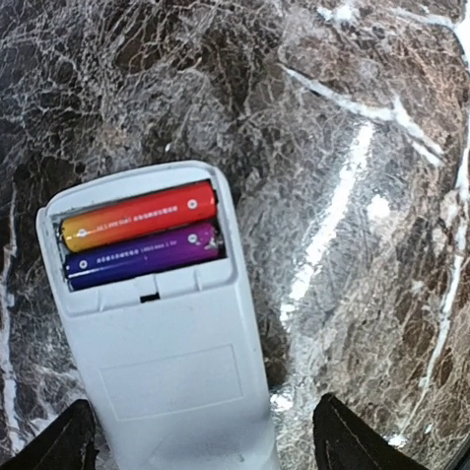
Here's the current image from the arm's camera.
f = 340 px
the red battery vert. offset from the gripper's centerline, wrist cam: Up by 6cm.
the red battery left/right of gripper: Left.
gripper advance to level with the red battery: 2cm.
